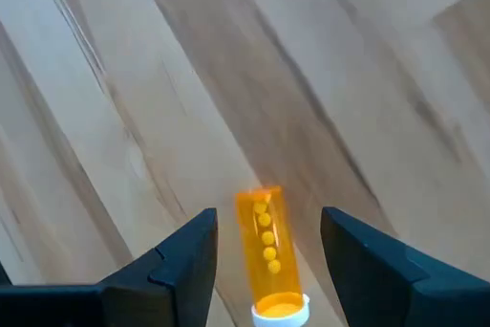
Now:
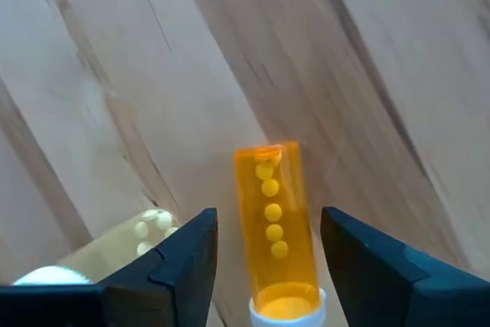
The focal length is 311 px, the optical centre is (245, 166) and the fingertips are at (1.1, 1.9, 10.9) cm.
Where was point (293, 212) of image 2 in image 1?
[282, 238]
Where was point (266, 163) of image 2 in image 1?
[260, 202]
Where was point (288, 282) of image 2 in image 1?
[281, 292]
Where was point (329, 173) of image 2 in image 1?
[307, 206]
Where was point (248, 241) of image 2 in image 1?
[249, 259]
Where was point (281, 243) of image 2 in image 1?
[275, 261]
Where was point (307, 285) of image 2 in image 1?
[294, 293]
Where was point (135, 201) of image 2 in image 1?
[166, 231]
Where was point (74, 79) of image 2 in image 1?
[121, 145]
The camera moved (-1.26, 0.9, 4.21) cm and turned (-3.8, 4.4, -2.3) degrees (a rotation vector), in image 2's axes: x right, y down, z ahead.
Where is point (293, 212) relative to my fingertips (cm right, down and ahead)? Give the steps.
Match in image 1: (282, 238)
Lens distortion: small
With the camera's turn undone = (282, 238) rotated by (3.8, -4.4, 2.3) degrees = (255, 217)
Shift in x = 255 - 293 = -38 px
Pixels from centre = 255 - 245 = 10 px
Depth = (focal length · move right - pixels from centre · move ahead) / shift = (311 · (-1.26) - 10 · 4.21) / (-38) = (-391.86 - 42.1) / (-38) = -433.96 / (-38) = 11.4 cm
Right of the camera = (x - centre x) · depth / focal length = (293 - 245) · 11.4 / 311 = 1.8 cm
Down from the camera = (y - centre y) · depth / focal length = (212 - 166) · 11.4 / 311 = 1.7 cm
Offset = (right, down, depth) - fingertips = (1.8, 1.7, 11.4) - (1.1, 1.9, 10.9) = (0.7, -0.2, 0.5) cm
Would closing now pinch that exact spot? maybe
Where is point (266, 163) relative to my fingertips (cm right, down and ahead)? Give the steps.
Match in image 1: (260, 202)
Lens distortion: small
With the camera's turn undone = (260, 202) rotated by (3.8, -4.4, 2.3) degrees = (235, 181)
Shift in x = 235 - 266 = -31 px
Pixels from centre = 235 - 245 = -10 px
Depth = (focal length · move right - pixels from centre · move ahead) / shift = (311 · (-1.26) - (-10) · 4.21) / (-31) = (-391.86 - (-42.1)) / (-31) = -349.76 / (-31) = 11.3 cm
Right of the camera = (x - centre x) · depth / focal length = (266 - 245) · 11.3 / 311 = 0.8 cm
Down from the camera = (y - centre y) · depth / focal length = (163 - 166) · 11.3 / 311 = -0.1 cm
Offset = (right, down, depth) - fingertips = (0.8, -0.1, 11.3) - (1.1, 1.9, 10.9) = (-0.3, -2.0, 0.4) cm
Would closing now pinch that exact spot? maybe
